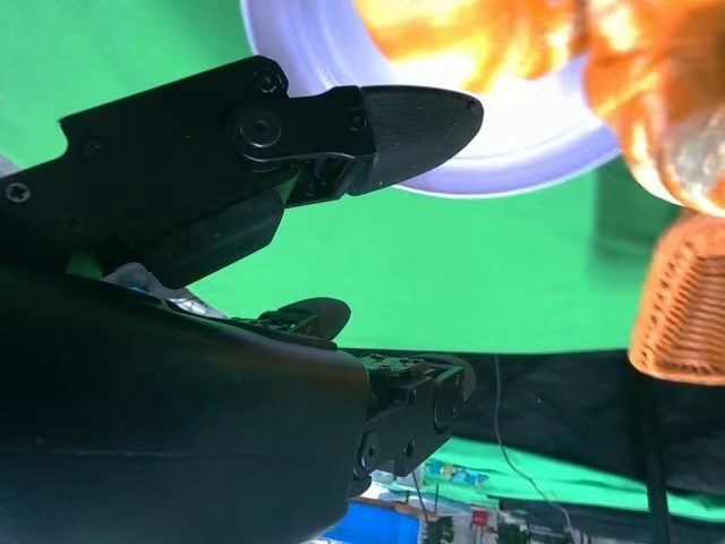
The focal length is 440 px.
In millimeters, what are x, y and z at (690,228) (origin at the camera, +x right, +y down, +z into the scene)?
(146, -19, 197)

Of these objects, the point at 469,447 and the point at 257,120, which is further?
the point at 469,447

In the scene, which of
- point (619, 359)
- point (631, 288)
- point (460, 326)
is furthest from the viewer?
point (619, 359)

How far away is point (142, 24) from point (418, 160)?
0.22 meters

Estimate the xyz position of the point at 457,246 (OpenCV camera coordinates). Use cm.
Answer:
(6.9, -2.0, 34.8)

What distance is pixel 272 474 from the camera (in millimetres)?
65

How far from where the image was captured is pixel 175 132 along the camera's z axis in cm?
7.1

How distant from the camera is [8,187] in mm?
61

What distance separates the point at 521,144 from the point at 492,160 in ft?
0.06

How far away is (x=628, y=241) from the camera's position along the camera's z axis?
30.9cm

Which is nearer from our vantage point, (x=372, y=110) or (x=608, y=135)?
(x=372, y=110)

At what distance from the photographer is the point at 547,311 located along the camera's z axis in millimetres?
414

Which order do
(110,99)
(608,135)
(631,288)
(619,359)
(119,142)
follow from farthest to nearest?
1. (619,359)
2. (631,288)
3. (110,99)
4. (608,135)
5. (119,142)

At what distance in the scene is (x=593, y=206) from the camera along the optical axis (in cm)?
28.6

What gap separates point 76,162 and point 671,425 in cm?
87.4

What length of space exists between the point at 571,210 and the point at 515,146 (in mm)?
85

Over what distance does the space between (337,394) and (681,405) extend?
847mm

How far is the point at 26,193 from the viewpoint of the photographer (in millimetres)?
62

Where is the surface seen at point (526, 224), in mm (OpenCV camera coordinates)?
(112, -33, 313)

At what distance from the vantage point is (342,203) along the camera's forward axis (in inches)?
12.83

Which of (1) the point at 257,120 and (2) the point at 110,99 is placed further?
(2) the point at 110,99

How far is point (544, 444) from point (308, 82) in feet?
2.41

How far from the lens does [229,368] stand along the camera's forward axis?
0.06 meters
